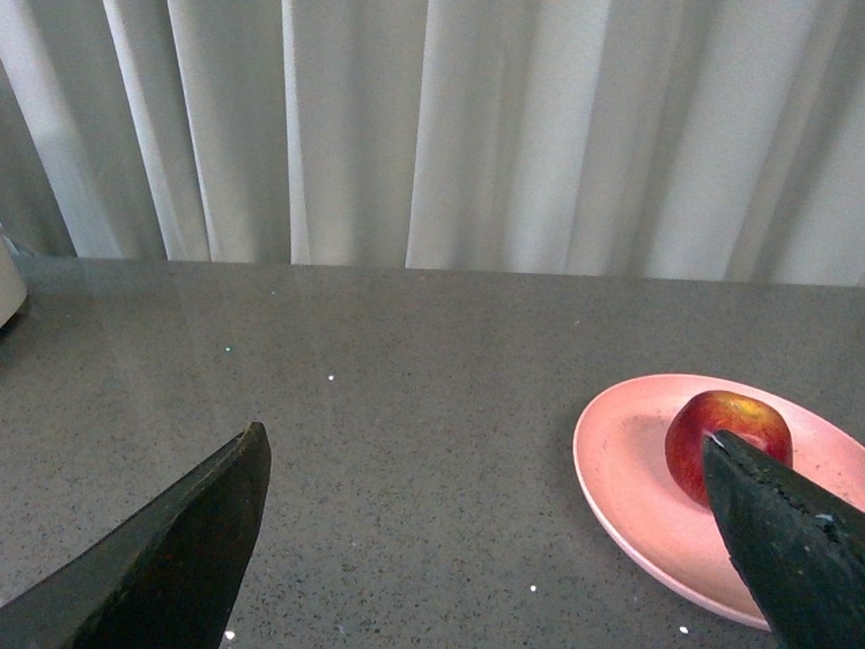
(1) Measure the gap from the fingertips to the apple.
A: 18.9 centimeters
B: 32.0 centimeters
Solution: B
